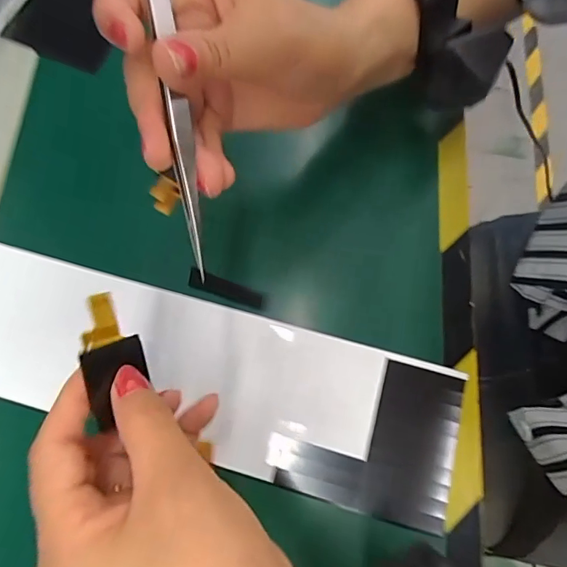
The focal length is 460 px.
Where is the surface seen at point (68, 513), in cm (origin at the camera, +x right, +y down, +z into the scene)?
(-6.9, 7.3, 15.0)

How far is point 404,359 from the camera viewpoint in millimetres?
263

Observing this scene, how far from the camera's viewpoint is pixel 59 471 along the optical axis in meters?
0.157

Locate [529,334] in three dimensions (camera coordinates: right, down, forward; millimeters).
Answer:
(213, 44, 400)

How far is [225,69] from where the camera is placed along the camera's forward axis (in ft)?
0.557

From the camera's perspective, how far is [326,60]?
194mm

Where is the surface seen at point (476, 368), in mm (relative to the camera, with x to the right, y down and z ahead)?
(108, 47, 260)

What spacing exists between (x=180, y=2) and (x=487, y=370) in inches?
15.01

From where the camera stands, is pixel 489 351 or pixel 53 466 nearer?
pixel 53 466

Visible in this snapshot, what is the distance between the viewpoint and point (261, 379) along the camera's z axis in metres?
0.269

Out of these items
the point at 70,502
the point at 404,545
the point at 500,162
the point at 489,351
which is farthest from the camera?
the point at 500,162

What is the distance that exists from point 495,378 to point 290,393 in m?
0.238

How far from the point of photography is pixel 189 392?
0.271 meters

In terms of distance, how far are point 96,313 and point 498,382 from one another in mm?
356

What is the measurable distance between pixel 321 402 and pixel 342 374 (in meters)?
0.020

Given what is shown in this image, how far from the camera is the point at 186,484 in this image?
0.150 metres

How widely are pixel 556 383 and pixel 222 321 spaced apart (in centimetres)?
27.9

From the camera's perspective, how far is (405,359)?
263mm

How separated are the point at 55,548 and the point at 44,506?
0.013m

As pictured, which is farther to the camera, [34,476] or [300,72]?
[300,72]

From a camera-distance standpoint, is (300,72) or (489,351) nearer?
(300,72)

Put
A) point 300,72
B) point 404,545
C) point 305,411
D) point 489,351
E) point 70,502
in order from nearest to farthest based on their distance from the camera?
point 70,502 → point 300,72 → point 404,545 → point 305,411 → point 489,351

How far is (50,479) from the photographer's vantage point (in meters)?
0.155
